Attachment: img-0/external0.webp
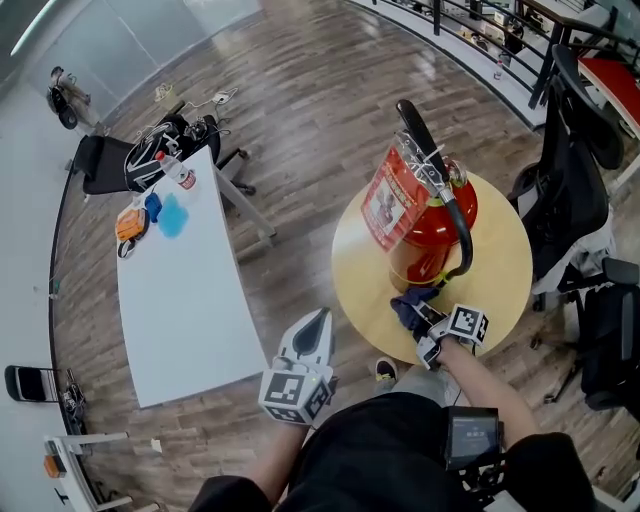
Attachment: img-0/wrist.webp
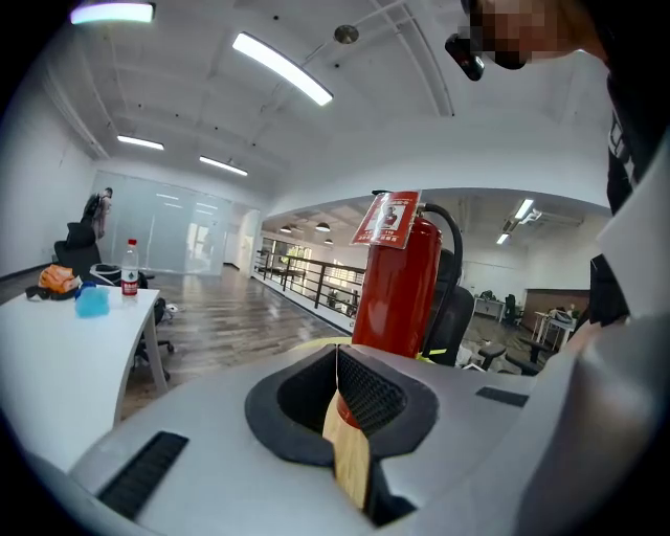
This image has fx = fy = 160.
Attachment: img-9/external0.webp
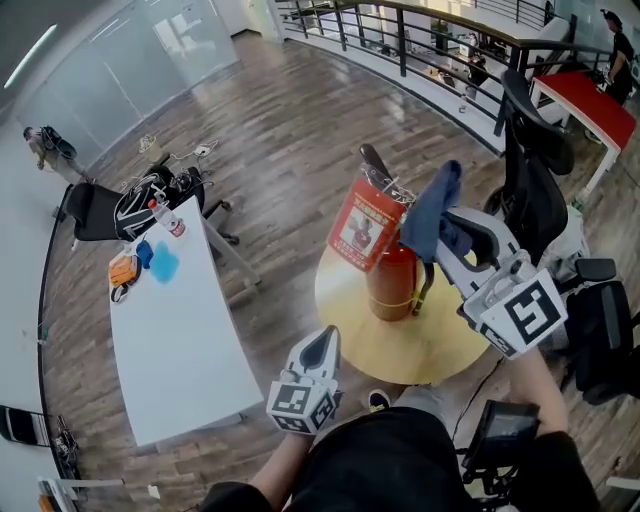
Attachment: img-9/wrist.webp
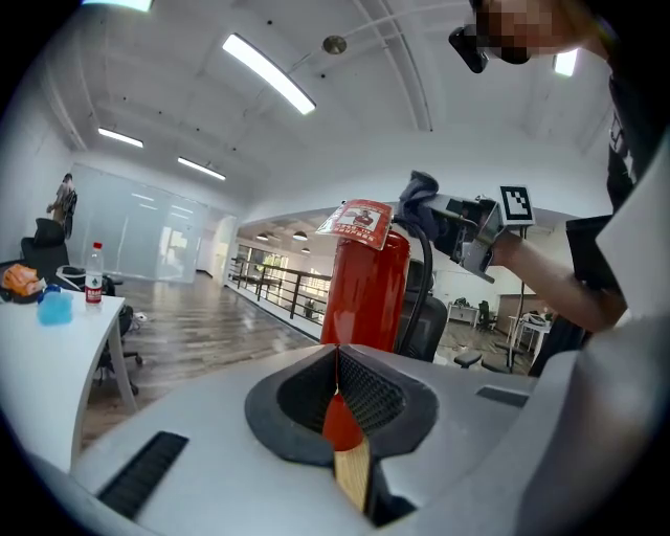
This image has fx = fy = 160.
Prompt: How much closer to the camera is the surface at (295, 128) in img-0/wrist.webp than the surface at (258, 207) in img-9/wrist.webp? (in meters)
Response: 1.42m.

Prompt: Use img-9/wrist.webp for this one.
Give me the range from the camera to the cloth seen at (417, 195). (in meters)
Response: ~0.22m.

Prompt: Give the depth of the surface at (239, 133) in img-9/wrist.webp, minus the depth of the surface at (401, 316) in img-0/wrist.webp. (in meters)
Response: 2.45m.

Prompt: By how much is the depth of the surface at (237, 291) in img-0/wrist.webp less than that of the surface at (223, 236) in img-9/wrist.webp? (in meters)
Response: 1.50m.

